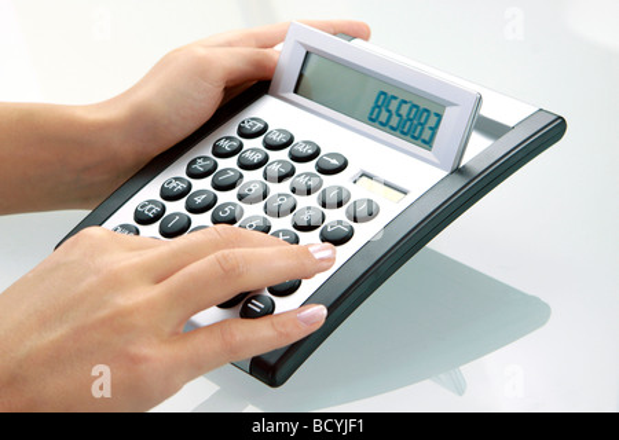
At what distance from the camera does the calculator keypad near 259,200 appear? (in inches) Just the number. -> 25.8
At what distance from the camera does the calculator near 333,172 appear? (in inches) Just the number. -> 25.8
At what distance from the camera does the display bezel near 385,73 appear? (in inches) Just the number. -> 26.2
